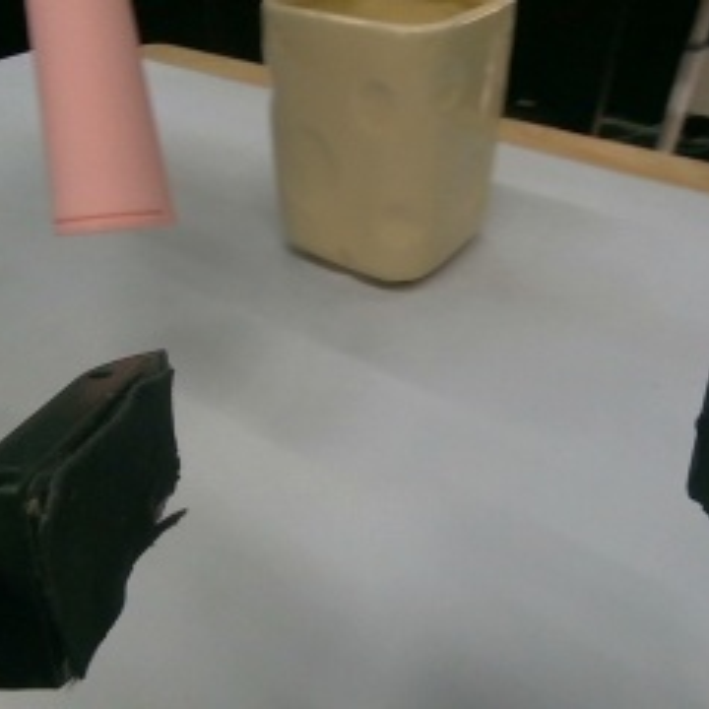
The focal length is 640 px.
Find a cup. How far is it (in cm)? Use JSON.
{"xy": [379, 134], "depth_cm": 24.1}
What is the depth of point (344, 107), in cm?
24.3
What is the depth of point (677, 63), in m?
1.470
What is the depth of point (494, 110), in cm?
27.7
